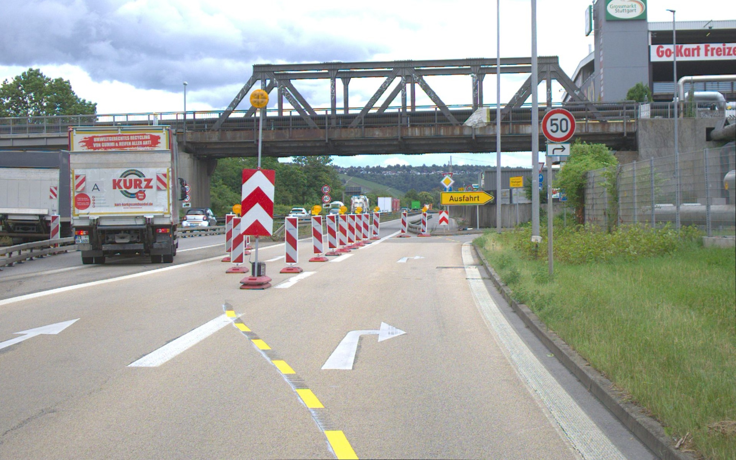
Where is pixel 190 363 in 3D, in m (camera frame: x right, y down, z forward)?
(-1.69, 1.33, 12.68)

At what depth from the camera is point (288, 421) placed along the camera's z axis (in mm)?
9373

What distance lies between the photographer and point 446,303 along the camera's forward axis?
20773 mm

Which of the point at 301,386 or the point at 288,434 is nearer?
the point at 288,434

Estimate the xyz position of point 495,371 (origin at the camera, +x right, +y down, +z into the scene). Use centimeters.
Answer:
(121, 135, 1229)

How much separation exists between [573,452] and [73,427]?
3.39m

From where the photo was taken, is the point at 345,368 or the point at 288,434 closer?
the point at 288,434

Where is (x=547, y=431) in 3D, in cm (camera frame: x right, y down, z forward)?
(125, 140, 902)

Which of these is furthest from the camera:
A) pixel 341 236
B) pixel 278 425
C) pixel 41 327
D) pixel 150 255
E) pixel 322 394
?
pixel 341 236

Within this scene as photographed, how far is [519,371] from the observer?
12.2 m

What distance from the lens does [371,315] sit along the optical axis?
18459 mm

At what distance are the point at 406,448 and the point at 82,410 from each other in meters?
2.74

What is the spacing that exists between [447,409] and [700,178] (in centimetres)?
2677

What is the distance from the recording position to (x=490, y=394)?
35.4ft

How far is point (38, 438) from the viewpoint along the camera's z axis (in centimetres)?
855

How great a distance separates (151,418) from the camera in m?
9.48

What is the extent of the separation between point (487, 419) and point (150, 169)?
24056 mm

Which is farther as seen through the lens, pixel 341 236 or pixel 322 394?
pixel 341 236

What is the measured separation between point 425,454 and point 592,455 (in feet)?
3.40

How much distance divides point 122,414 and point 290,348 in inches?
182

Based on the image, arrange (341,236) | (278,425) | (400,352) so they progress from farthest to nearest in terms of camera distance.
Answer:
(341,236) > (400,352) > (278,425)

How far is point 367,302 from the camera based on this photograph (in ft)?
68.4

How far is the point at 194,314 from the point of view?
60.2 feet
